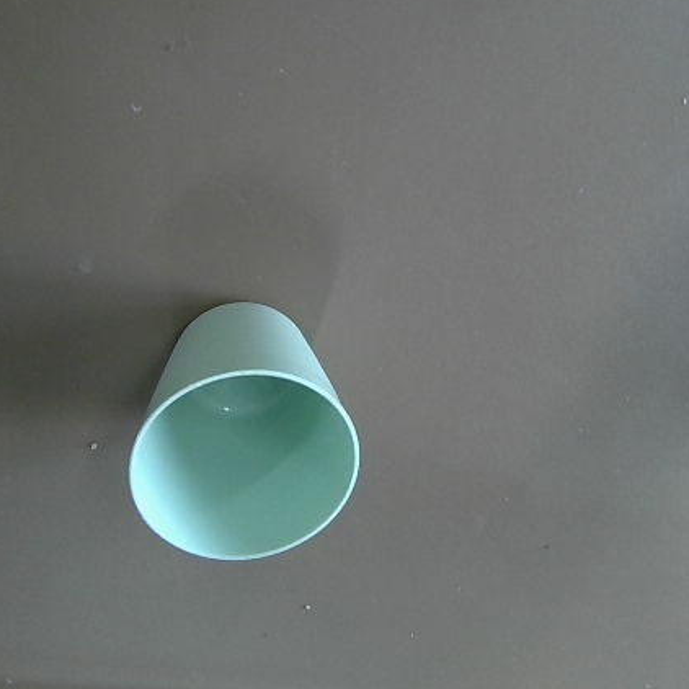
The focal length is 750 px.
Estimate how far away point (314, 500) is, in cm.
27.9
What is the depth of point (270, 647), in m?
0.400
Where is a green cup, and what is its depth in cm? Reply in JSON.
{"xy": [245, 453], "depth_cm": 31.6}
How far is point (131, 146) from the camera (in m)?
0.286
